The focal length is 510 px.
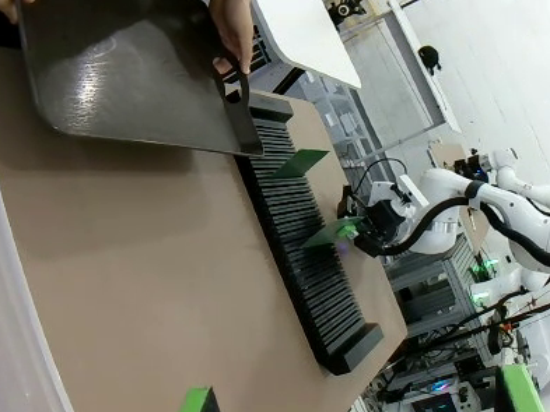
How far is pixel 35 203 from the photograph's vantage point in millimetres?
461

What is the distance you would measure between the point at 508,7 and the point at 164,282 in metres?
3.754

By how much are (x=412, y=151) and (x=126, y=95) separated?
3433 millimetres

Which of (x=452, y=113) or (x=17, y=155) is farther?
(x=452, y=113)

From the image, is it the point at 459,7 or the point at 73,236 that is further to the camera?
the point at 459,7

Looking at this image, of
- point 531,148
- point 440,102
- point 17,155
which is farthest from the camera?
point 531,148

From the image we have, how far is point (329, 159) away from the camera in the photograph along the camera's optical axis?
1115 mm

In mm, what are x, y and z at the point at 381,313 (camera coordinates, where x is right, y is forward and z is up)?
(219, 1022, -224)

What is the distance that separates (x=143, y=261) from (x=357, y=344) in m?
0.424

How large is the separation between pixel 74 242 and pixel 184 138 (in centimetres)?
20.1

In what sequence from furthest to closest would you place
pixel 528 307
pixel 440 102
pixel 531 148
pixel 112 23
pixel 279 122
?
1. pixel 531 148
2. pixel 440 102
3. pixel 528 307
4. pixel 279 122
5. pixel 112 23

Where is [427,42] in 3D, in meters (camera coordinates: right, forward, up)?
(1.158, 3.712, 1.301)

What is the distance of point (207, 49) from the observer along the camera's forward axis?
760 mm

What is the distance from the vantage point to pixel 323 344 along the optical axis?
0.760 metres

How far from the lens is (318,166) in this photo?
3.458 feet

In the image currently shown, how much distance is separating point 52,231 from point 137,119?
168 millimetres

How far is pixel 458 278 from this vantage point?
100.18 inches

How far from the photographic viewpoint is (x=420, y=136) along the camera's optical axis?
12.245ft

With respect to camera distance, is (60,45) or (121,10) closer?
(60,45)

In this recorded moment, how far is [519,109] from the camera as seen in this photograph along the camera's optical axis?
3464 mm

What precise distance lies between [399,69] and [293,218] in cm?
317.5

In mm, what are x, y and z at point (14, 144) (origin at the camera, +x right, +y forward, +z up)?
(-262, 463, 65)

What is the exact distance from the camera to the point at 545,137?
340.4cm
